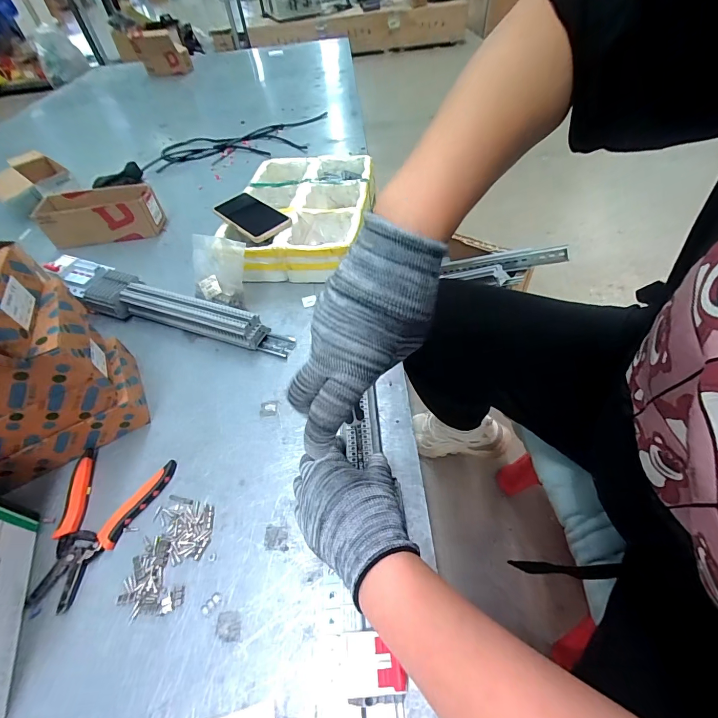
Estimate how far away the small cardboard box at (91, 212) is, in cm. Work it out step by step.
Opposite edges: (37, 224), (162, 208)
True span: about 28.1 cm
Apparent span = sqrt((162 - 37)^2 + (224 - 208)^2) = 126 px
Focal length: about 360 px
Depth = focal length * true span / apparent span = 360 * 28.1 / 126 = 80.3 cm
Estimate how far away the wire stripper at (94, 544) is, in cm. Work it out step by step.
Opposite edges: (176, 463), (56, 613)
True span: about 21.8 cm
Apparent span = sqrt((176 - 56)^2 + (613 - 463)^2) = 192 px
Depth = focal length * true span / apparent span = 360 * 21.8 / 192 = 40.9 cm
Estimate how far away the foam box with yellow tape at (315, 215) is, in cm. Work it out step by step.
Opposite edges: (245, 192), (375, 192)
True span: about 26.4 cm
Apparent span = 375 - 245 = 130 px
Depth = focal length * true span / apparent span = 360 * 26.4 / 130 = 73.1 cm
